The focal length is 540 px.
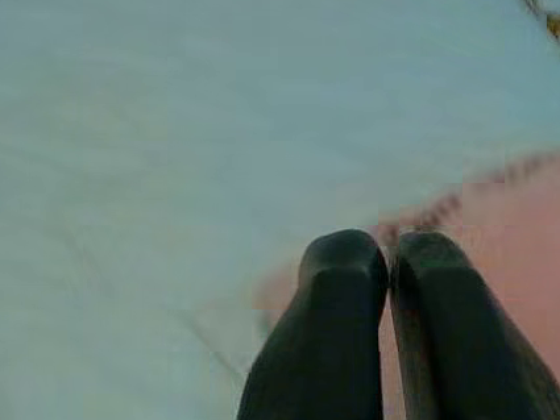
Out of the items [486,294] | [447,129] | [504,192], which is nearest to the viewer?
[486,294]

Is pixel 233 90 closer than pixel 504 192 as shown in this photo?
No

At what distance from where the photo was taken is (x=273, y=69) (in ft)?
1.738

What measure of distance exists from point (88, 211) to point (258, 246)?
117 mm

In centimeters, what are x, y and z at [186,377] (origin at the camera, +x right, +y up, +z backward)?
(-4.9, -9.0, -29.6)

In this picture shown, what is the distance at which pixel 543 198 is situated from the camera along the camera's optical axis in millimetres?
230

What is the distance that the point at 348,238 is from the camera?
9.5cm

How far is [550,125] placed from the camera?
1.644ft

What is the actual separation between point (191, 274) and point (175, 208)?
0.201 feet

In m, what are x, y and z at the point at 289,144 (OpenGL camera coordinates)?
(0.008, 0.055, -0.450)

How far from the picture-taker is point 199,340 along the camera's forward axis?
1.021 feet

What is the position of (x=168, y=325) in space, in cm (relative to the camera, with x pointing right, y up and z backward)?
(-6.3, -6.6, -31.7)

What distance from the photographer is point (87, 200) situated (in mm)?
385

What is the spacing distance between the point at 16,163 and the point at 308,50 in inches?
11.75

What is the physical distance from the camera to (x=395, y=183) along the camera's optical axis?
0.425 metres

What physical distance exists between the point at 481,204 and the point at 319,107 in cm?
27.0

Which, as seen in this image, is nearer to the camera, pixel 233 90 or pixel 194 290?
pixel 194 290

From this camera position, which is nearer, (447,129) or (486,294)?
(486,294)

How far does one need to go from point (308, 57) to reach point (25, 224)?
0.316m

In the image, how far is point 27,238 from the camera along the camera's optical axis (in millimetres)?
357

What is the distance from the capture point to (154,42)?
1.787 ft

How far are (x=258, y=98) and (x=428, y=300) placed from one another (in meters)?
0.436

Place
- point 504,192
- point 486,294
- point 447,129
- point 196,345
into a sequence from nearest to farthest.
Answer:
point 486,294, point 504,192, point 196,345, point 447,129
